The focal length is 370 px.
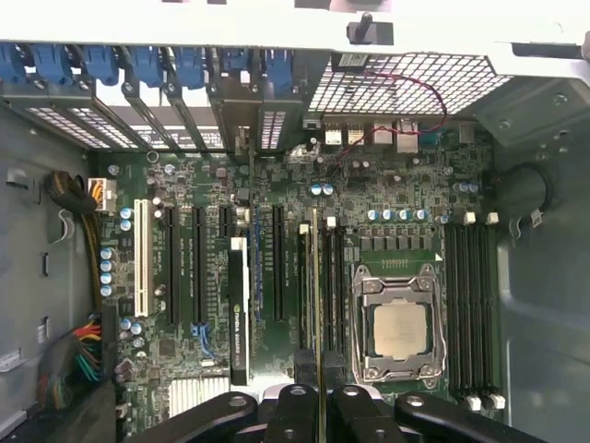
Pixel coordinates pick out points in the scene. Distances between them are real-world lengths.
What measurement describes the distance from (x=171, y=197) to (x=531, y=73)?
241mm

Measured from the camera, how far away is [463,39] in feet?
0.495

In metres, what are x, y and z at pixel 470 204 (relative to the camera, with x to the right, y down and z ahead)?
(0.151, -0.019, 0.309)

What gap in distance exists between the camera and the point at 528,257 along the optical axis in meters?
0.280

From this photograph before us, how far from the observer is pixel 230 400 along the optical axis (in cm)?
10.5

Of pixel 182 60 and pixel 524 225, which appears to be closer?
pixel 182 60

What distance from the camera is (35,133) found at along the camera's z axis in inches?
8.14

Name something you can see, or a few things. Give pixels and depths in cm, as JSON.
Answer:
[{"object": "black expansion card", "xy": [238, 313], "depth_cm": 21.7}, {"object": "processor socket", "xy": [399, 329], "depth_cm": 29.0}]

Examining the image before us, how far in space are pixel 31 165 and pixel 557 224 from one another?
33.7cm

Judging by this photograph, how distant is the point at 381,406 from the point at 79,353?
20.3cm

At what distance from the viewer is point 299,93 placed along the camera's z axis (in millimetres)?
185

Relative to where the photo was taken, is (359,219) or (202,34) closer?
(202,34)

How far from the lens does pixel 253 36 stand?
0.462ft

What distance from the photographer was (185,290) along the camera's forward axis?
0.281m

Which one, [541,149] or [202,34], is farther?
[541,149]

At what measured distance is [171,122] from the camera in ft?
0.709

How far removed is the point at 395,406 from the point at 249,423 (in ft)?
0.140

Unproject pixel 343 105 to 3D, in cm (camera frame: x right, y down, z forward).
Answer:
(3.4, -8.2, 24.8)
